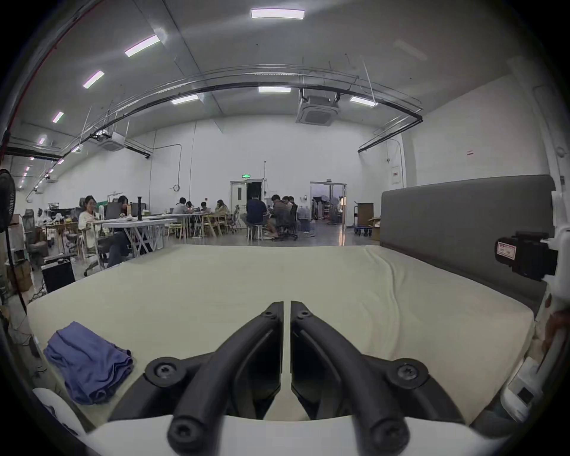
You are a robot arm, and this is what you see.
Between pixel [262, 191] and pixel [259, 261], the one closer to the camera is pixel [259, 261].
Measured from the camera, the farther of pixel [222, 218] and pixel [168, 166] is pixel [168, 166].
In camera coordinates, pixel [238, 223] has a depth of 657 cm.
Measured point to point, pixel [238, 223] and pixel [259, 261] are 580 cm apart.
